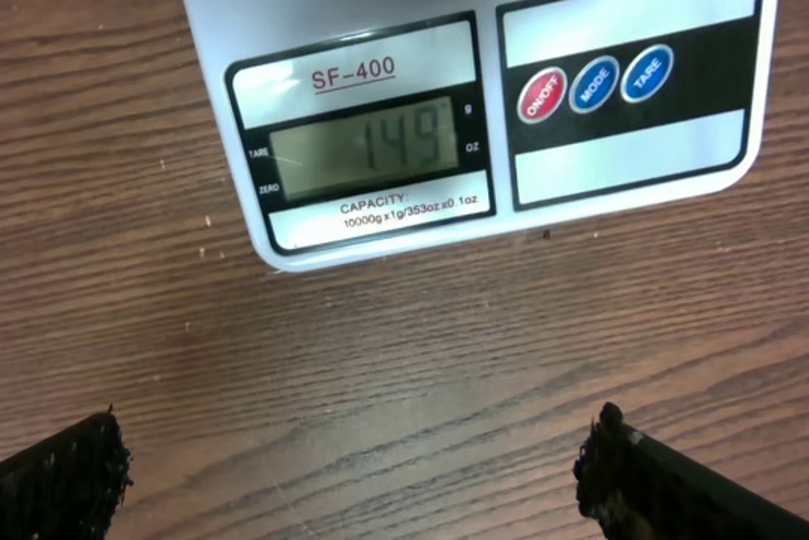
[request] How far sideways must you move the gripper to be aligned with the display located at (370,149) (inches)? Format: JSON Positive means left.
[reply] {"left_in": -0.1}
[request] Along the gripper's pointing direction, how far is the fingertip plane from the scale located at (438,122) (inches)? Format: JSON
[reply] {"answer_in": 2.8}
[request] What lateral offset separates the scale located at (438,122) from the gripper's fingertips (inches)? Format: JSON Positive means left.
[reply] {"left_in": -0.8}
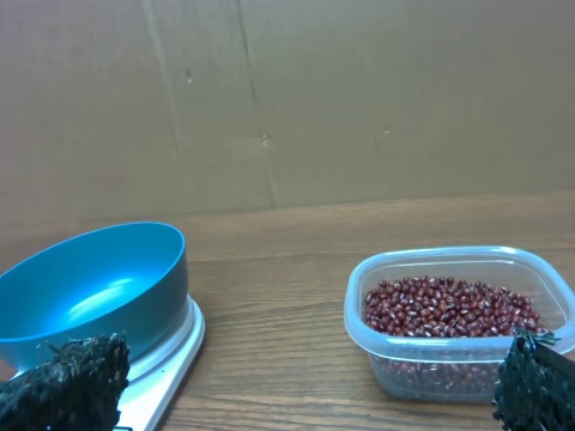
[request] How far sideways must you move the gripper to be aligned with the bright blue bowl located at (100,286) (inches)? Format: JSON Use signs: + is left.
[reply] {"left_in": 8.9}
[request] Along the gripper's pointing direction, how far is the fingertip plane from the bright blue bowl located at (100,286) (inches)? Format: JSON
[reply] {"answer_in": 10.1}
